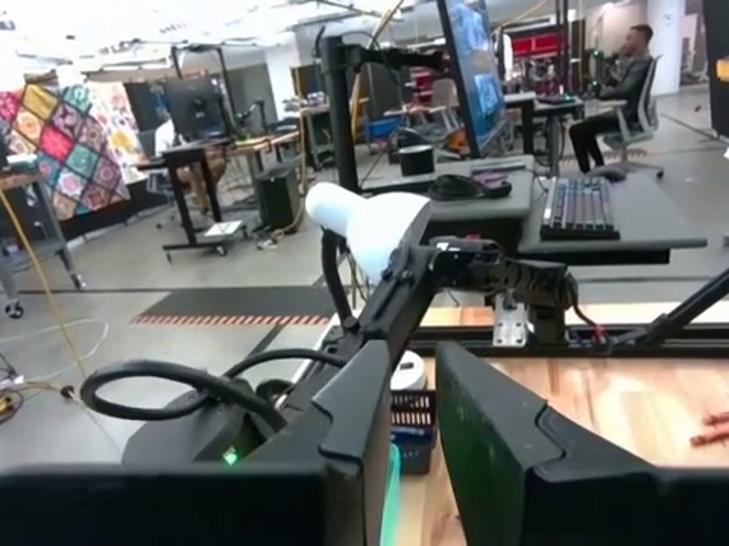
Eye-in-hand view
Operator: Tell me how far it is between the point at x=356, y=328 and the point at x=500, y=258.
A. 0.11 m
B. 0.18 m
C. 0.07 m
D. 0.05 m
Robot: B.
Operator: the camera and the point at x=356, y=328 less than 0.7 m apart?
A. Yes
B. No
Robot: A.
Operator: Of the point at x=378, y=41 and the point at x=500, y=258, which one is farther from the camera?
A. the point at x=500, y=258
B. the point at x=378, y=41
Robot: B.
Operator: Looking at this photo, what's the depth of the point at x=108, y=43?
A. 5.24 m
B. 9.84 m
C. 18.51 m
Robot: A.
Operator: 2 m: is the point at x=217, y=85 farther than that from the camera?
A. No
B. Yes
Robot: B.
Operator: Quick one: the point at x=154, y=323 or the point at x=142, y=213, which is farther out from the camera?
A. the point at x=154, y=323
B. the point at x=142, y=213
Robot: B.
